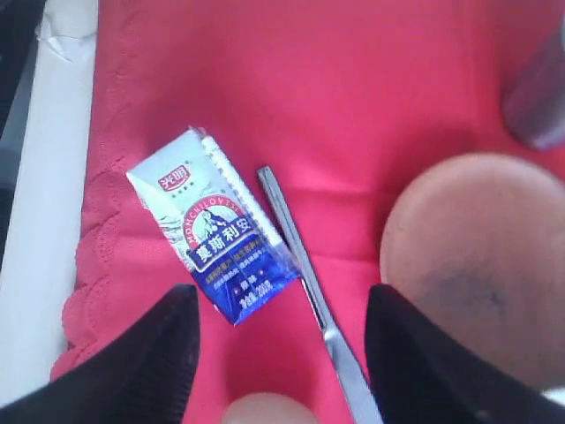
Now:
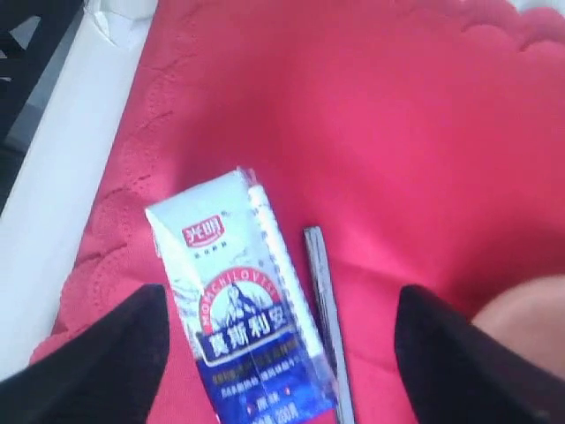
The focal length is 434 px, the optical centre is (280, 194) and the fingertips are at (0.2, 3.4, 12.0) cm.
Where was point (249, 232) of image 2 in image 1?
[209, 171]
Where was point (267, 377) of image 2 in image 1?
[244, 266]
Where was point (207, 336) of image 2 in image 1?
[194, 251]
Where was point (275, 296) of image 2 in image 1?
[238, 211]
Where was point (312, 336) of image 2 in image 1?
[271, 232]
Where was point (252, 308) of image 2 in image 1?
[223, 223]
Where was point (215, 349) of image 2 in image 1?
[202, 257]
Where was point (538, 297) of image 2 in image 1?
[443, 177]
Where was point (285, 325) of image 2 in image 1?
[250, 229]
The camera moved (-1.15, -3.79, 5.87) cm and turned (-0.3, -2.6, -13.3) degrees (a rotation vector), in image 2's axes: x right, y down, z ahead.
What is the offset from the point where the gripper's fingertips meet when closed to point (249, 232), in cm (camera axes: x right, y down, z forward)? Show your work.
In image 1: (209, 171)
Lens distortion: small
Corrected for the turn = (209, 171) rotated by (0.3, 2.6, 13.3) degrees = (236, 156)
Shift in y = 156 - 232 = -76 px
Pixels from centre = 156 - 194 = -38 px
Depth = (focal length × move down - pixels from centre × move ahead) / shift = (434 × (-3.79) - (-38) × 5.87) / (-76) = (-1644.86 - (-223.06)) / (-76) = -1421.8 / (-76) = 18.7 cm
Right of the camera = (x - centre x) × depth / focal length = (249 - 280) × 18.7 / 434 = -1.3 cm
Down from the camera = (y - centre y) × depth / focal length = (232 - 194) × 18.7 / 434 = 1.6 cm
Offset = (right, down, depth) - fingertips = (-1.3, 1.6, 18.7) - (0.2, 3.4, 12.0) = (-1.5, -1.8, 6.7) cm
Is that point where the fingertips would close? no
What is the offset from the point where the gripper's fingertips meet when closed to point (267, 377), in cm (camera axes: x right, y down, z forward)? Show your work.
In image 1: (244, 266)
Lens distortion: small
Corrected for the turn = (244, 266) rotated by (0.3, 2.6, 13.3) degrees = (248, 256)
Shift in y = 256 - 377 = -121 px
Pixels from centre = 256 - 194 = 62 px
Depth = (focal length × move down - pixels from centre × move ahead) / shift = (434 × (-3.79) - 62 × 5.87) / (-121) = (-1644.86 - 363.94) / (-121) = -2008.8 / (-121) = 16.6 cm
Right of the camera = (x - centre x) × depth / focal length = (267 - 280) × 16.6 / 434 = -0.5 cm
Down from the camera = (y - centre y) × depth / focal length = (377 - 194) × 16.6 / 434 = 7.0 cm
Offset = (right, down, depth) - fingertips = (-0.5, 7.0, 16.6) - (0.2, 3.4, 12.0) = (-0.7, 3.6, 4.6) cm
Is that point where the fingertips would close? no
